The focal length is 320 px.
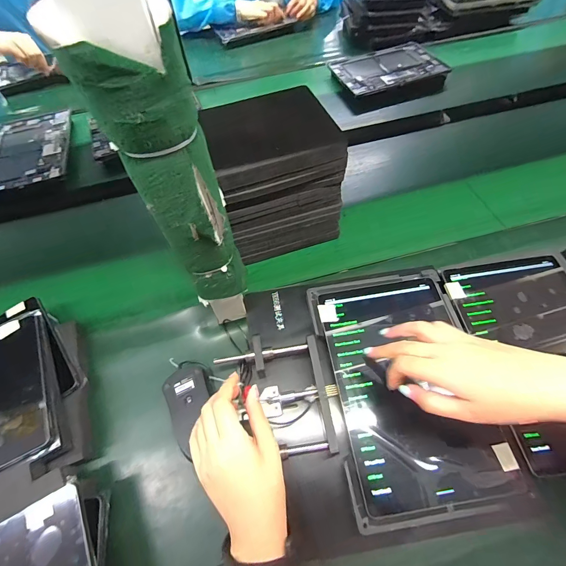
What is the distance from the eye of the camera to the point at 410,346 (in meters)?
0.31

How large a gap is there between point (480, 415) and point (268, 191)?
0.33 meters

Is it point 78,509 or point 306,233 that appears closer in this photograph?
point 78,509

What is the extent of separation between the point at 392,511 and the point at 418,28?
110.9 cm

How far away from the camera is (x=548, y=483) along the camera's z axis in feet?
1.12

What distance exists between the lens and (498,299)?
0.43 metres

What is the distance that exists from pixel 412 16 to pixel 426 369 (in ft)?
3.30

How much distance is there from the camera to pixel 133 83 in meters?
0.17

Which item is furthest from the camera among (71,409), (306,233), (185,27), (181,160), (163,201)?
(185,27)

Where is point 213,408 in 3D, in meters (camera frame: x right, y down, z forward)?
(-0.065, 0.117, 0.297)

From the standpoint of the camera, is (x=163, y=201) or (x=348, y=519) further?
(x=348, y=519)

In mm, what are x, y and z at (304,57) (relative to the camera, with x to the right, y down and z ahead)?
(58, -615, 845)

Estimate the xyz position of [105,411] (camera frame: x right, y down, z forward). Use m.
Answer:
(-0.227, 0.163, 0.404)

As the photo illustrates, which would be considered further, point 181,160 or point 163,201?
point 163,201

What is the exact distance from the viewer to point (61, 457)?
34.9 centimetres

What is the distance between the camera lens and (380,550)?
33.2cm

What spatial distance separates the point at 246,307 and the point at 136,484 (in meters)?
0.25

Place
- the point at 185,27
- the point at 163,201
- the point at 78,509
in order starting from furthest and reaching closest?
the point at 185,27
the point at 78,509
the point at 163,201

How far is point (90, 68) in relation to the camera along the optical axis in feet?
0.51

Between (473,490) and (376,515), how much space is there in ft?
0.34

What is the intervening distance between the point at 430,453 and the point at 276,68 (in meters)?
0.93

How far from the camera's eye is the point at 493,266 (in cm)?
46.8

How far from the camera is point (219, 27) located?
3.065ft
